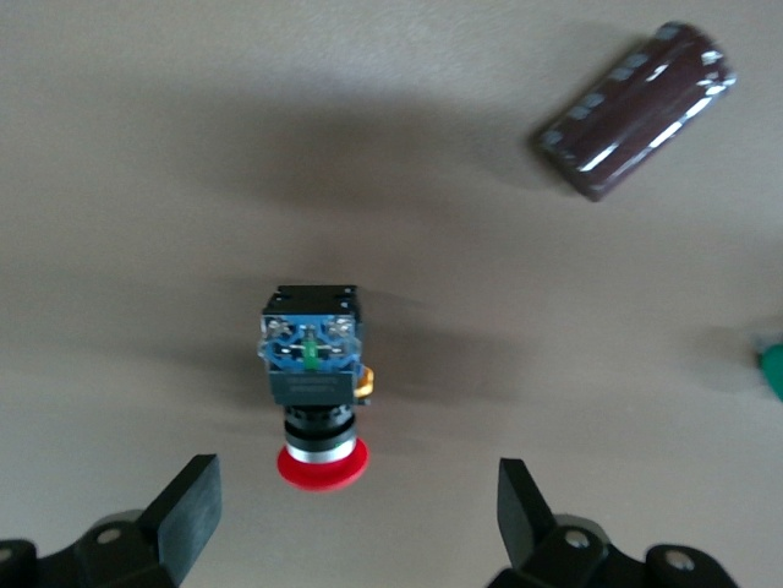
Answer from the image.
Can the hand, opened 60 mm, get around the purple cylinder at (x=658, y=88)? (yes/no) Yes.
